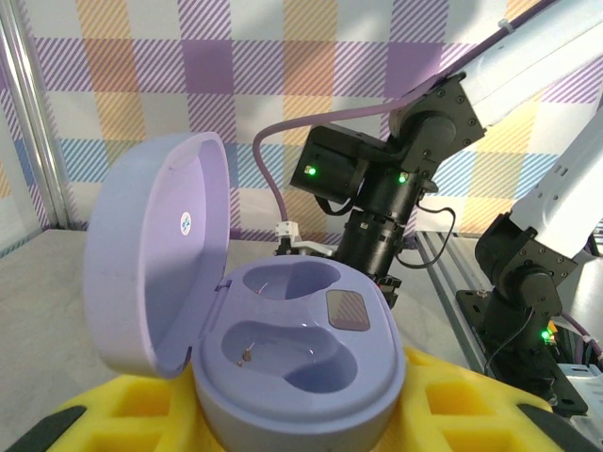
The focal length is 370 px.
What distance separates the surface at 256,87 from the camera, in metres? 0.654 metres
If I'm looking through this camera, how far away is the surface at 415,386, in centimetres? 7.4 centimetres
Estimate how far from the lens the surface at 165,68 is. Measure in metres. 0.653 metres
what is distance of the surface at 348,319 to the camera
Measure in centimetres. 8.2 centimetres
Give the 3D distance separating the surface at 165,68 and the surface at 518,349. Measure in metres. 0.684 metres
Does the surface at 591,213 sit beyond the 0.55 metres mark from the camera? no
